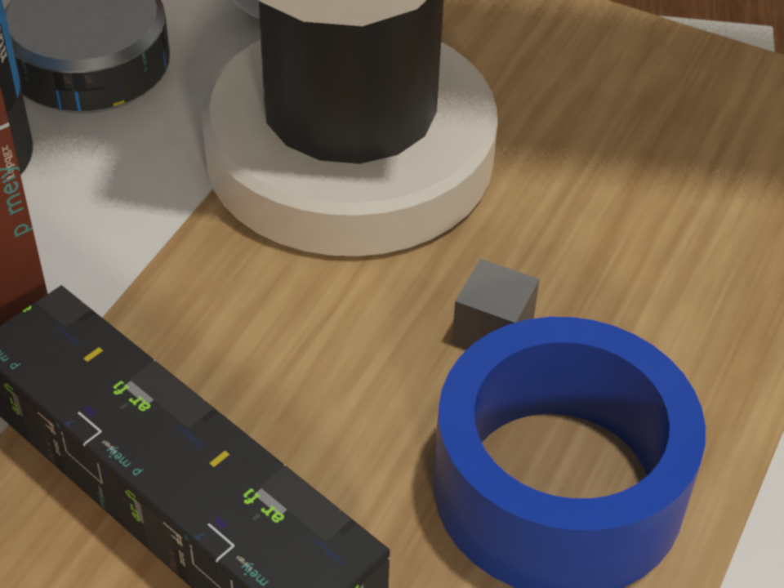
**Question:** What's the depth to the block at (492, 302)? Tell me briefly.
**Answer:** It's about 62.8 cm away.

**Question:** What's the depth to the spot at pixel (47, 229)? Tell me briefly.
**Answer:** It's about 69.2 cm away.

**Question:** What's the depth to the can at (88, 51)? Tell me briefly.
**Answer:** It's about 72.7 cm away.

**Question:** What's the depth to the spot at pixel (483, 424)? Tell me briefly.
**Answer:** It's about 60.3 cm away.

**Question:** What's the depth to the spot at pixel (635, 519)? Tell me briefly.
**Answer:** It's about 53.1 cm away.

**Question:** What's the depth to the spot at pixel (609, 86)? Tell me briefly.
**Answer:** It's about 77.1 cm away.

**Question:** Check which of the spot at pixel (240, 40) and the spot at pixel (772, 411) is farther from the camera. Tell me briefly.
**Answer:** The spot at pixel (240, 40) is further away.

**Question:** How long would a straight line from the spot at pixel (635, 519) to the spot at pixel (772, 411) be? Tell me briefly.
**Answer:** About 12.6 cm, straight-line.

